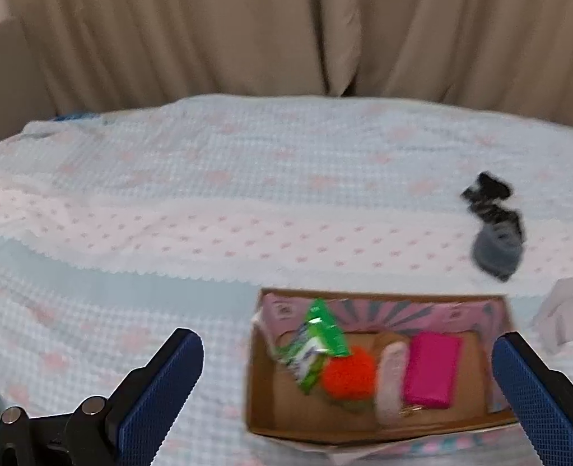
What is the distance between the camera and the pink pouch located at (433, 369), in cm? Answer in a sentence.
Relative to the camera, the pink pouch located at (433, 369) sits at a depth of 37.8 cm.

Are the camera and the orange pompom located at (349, 377) more than 20 cm apart?
yes

how far away is the cardboard box located at (270, 408) from the camera in this shot
[cm] Answer in a sentence.
The cardboard box located at (270, 408) is at a depth of 38.6 cm.

How far does the small pale cloth located at (564, 313) sit from the green packet located at (318, 346), in cm? Answer in a sentence.
The distance of the green packet located at (318, 346) from the small pale cloth located at (564, 313) is about 43.6 cm.

What is the distance between the camera and the green packet located at (318, 346), in cm? Answer in a sentence.
The range from the camera to the green packet located at (318, 346) is 37.2 cm.

What's the z-distance of the small pale cloth located at (564, 313) from the camera, in cm? Answer in a sentence.
Along the camera's viewing axis, the small pale cloth located at (564, 313) is 43.2 cm out.

Camera-to-pale pouch located at (392, 386) range, in cm? Answer in a sentence.
The distance from the camera to the pale pouch located at (392, 386) is 38.2 cm.

